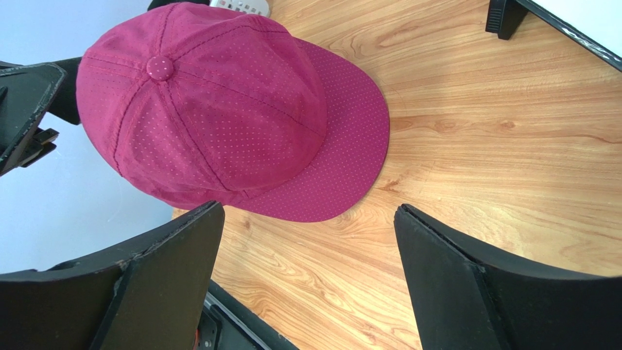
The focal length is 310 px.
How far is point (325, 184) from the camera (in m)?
0.31
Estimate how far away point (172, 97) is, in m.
0.20
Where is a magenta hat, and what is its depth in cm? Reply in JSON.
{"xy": [234, 118], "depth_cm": 21.4}
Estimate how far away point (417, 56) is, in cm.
30.6
